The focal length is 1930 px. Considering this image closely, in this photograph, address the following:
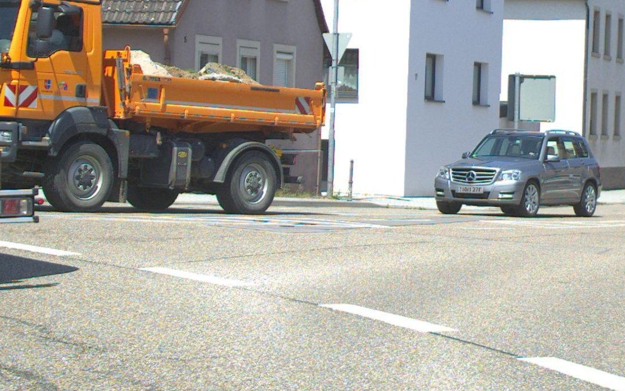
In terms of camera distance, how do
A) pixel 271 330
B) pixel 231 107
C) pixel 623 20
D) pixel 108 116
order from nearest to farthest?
pixel 271 330
pixel 108 116
pixel 231 107
pixel 623 20

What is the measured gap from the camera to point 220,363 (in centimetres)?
1142

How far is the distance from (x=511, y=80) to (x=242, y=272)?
40420 millimetres

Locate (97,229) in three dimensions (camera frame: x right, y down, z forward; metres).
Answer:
(-2.35, 0.37, 21.27)

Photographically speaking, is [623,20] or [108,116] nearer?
[108,116]

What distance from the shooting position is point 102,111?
2582cm

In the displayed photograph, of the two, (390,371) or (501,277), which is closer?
(390,371)

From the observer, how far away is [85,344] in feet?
40.0

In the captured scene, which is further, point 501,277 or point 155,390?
point 501,277

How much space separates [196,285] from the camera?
51.2 feet

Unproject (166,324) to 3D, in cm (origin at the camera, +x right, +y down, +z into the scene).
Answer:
(-99, 87, 1327)

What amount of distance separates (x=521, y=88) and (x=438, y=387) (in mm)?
57333

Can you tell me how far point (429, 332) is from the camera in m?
13.0

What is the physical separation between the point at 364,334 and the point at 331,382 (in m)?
2.13

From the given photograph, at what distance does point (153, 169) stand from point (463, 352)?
16416 millimetres

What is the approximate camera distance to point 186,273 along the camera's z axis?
1653 centimetres

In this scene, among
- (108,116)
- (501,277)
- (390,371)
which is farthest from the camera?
(108,116)

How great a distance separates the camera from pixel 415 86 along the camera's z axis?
48.6 m

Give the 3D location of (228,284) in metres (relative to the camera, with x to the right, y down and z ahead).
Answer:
(-0.68, 0.71, 15.71)

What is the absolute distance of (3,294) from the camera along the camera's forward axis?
48.6 feet

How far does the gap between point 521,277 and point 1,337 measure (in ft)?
23.2

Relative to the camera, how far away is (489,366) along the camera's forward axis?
11399mm

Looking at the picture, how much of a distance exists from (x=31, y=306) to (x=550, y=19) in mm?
54313
